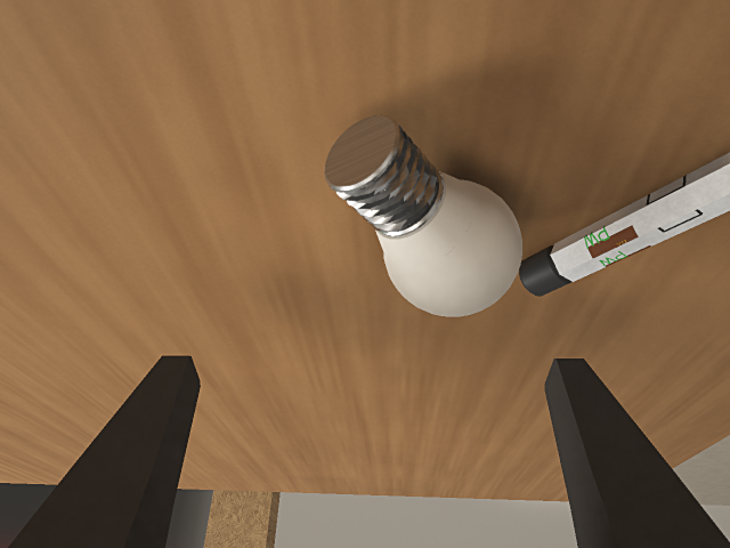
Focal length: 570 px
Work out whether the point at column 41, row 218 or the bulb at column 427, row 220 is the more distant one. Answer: The point at column 41, row 218.
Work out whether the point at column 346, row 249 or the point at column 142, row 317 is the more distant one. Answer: The point at column 142, row 317.
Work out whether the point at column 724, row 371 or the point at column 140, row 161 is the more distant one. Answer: The point at column 724, row 371.
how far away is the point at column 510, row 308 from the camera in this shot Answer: 18.0cm.
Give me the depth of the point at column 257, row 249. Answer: 15.8cm.
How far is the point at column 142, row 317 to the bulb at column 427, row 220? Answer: 12.7cm.
